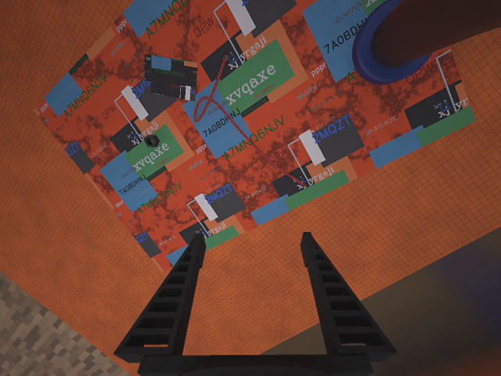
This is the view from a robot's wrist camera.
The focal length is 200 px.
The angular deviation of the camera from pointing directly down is 19 deg.
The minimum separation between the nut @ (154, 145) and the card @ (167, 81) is 64 millimetres.
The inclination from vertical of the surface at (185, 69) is 90 deg.
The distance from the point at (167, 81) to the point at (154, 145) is 102 millimetres.
